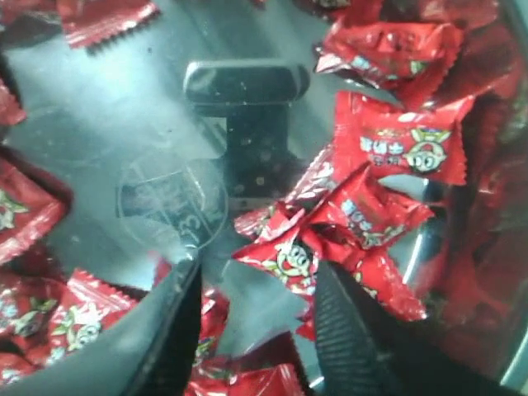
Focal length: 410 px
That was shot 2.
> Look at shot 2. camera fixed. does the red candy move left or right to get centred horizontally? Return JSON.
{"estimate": "left"}
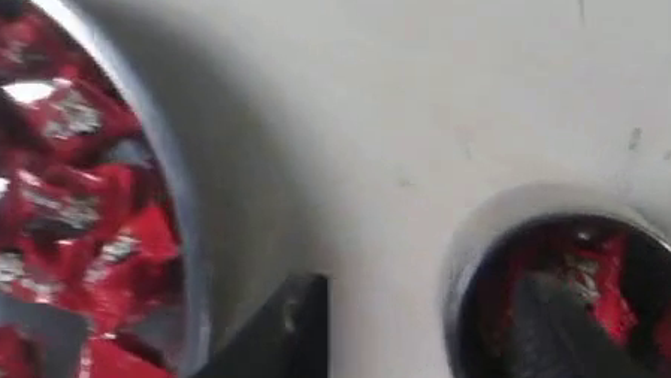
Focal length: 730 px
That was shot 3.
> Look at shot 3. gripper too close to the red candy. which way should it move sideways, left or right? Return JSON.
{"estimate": "right"}
